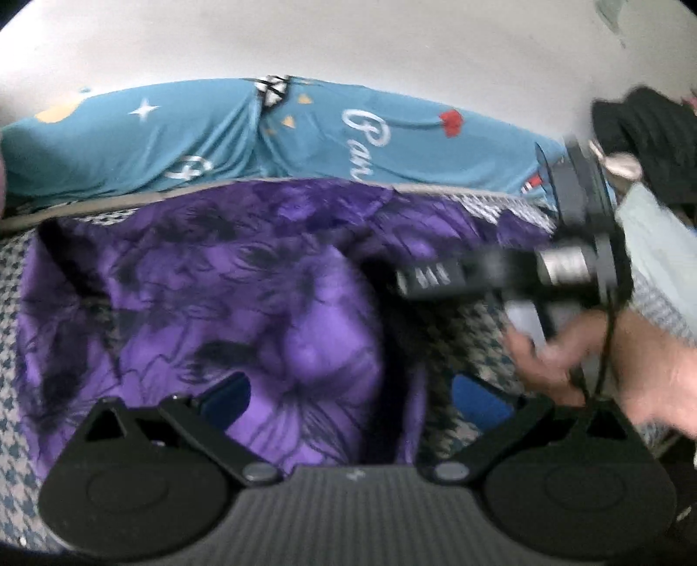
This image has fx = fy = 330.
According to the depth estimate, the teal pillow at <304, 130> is 44.9 centimetres from the camera.
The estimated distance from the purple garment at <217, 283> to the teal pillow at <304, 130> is 30.8 centimetres.
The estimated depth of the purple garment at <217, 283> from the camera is 27.1 centimetres.
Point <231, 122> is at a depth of 40.4 centimetres.
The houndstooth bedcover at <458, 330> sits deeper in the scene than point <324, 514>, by 24.0 centimetres.
